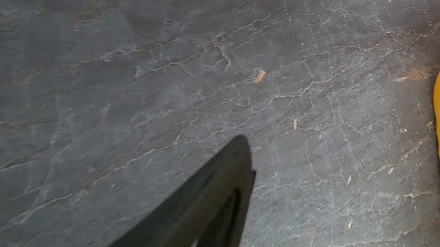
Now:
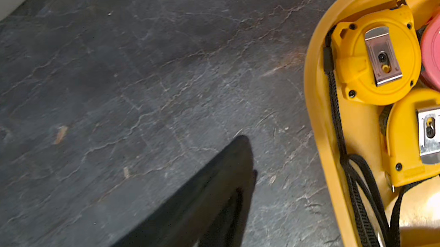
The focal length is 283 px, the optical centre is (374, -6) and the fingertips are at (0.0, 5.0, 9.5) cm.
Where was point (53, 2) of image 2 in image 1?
out of view
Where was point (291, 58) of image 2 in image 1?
[415, 73]
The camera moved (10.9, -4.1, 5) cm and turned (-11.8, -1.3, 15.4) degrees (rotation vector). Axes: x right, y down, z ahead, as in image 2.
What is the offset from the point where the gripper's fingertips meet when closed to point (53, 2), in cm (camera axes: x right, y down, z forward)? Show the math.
In image 1: out of view, so can't triangulate
Depth ≈ 16.4 cm
Right of the camera = (x − centre x) × depth ÷ focal length = (53 − 374) × 16.4 ÷ 283 = -18.6 cm
Down from the camera = (y − centre y) × depth ÷ focal length = (2 − (-6)) × 16.4 ÷ 283 = 0.5 cm
From the fingertips = (right, down, depth) − fingertips = (-18.6, 0.5, 16.4) − (0.0, 5.0, 9.5) = (-18.6, -4.5, 6.9) cm
Is that point where the fingertips would close? no
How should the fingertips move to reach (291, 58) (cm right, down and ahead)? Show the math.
In image 1: (415, 73)
Lens distortion: small
Corrected for the turn = (415, 73) rotated by (11.8, 1.3, -15.4) degrees = (432, 0)
Disparity in x = 432 − 291 = 141 px
Pixels from centre = 432 − 374 = 58 px
Depth = (focal length × move right − pixels from centre × move ahead) ÷ disparity = (283 × 10.9 − 58 × 5) ÷ 141 = (3084.7 − 290) ÷ 141 = 2794.7 ÷ 141 = 19.8 cm
Right of the camera ≈ -5.9 cm
Down from the camera ≈ 4.2 cm
From the fingertips = (right, down, depth) − fingertips = (-5.9, 4.2, 19.8) − (0.0, 5.0, 9.5) = (-5.9, -0.8, 10.3) cm
Is that point where the fingertips would close? no
